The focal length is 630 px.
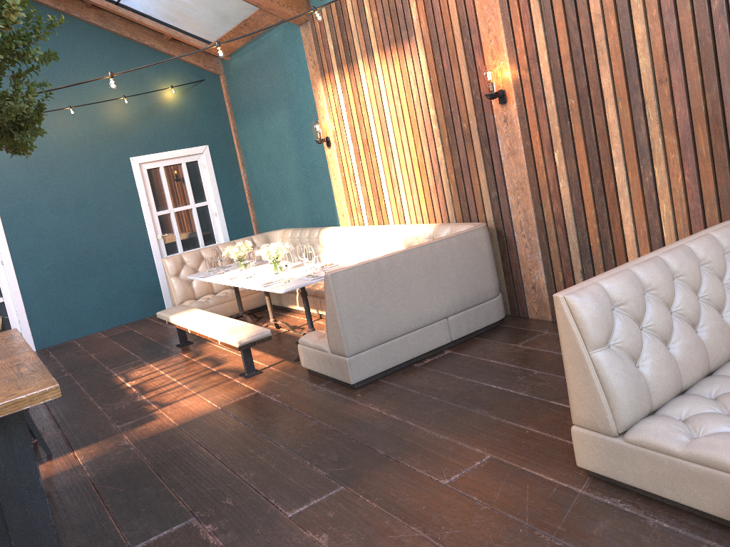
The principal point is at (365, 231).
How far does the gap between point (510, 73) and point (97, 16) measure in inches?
240

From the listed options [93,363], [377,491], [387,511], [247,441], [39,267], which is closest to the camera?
[387,511]

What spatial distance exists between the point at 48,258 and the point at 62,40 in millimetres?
2855

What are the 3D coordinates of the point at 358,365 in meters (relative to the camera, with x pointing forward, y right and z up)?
(4.45, -0.05, -0.95)

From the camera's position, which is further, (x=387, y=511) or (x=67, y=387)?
(x=67, y=387)

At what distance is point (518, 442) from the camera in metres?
3.26

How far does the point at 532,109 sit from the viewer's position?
4772 mm

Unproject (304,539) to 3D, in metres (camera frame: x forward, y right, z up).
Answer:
(2.79, -0.27, -1.36)

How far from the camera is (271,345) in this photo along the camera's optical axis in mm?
6081

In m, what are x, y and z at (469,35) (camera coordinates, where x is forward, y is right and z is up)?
(5.13, 0.85, 1.59)

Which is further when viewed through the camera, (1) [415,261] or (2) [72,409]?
(2) [72,409]

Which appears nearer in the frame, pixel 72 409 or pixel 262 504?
pixel 262 504

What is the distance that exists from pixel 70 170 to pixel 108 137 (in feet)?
2.15

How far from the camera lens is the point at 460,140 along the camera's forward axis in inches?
216

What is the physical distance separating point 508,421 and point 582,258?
168cm

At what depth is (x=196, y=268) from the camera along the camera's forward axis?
7.85m

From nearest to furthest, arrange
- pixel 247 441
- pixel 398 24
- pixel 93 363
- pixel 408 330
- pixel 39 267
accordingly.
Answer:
pixel 247 441 < pixel 408 330 < pixel 398 24 < pixel 93 363 < pixel 39 267

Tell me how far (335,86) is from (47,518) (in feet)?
17.4

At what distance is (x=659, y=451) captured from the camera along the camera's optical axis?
2.47m

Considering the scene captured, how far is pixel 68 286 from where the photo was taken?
27.0 ft

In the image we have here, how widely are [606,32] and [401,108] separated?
227 centimetres

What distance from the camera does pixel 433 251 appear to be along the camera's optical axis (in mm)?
4848

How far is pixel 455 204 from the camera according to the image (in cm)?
574
